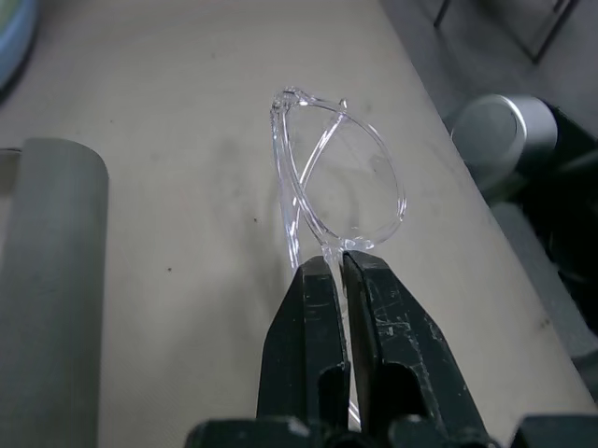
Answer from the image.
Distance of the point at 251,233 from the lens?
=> 14.3 cm
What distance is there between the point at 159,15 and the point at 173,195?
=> 10.9 cm
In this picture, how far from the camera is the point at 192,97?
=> 16.9 cm
